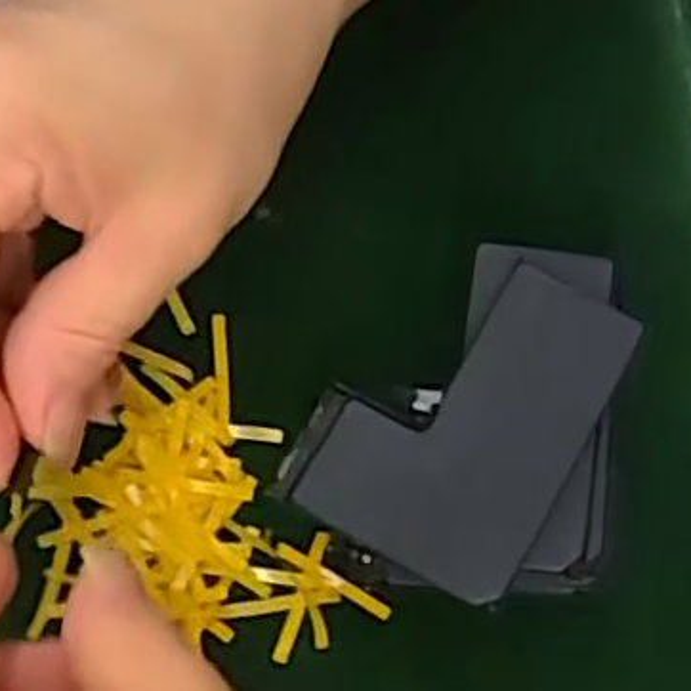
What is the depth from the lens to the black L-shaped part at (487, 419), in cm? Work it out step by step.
Edge pixels: (541, 270), (385, 558)
Actual span across the line of sight ≈ 7.6 cm
Apparent span = √((541 - 385)² + (558 - 270)²) = 328 px
Focal length ≈ 1160 px
Distance from the camera = focal length × actual span / apparent span = 1160 × 7.6 / 328 = 26.9 cm
